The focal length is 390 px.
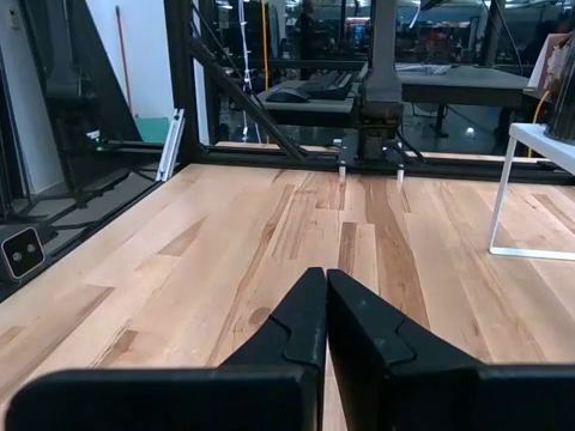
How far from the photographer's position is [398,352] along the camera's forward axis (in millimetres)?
61

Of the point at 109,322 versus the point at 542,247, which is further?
the point at 542,247

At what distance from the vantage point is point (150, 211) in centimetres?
57.6

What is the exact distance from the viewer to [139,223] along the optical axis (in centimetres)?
54.1

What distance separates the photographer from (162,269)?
43.2 centimetres

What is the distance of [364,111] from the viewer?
2.225 ft

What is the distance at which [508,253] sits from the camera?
0.469 m

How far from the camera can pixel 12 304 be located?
1.219 ft

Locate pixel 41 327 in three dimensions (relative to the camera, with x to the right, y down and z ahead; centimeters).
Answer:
(-21.6, 9.9, 34.3)

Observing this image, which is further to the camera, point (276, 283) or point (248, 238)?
point (248, 238)

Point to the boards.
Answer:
(392, 269)

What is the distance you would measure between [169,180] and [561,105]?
1.920ft

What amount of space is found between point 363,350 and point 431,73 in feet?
4.102

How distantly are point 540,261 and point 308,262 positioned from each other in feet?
0.903

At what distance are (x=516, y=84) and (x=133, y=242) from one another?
1026 mm

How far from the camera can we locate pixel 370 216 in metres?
0.567

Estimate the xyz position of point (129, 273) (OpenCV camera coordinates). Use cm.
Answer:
(-17.0, 6.3, 42.4)

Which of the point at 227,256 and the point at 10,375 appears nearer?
the point at 10,375
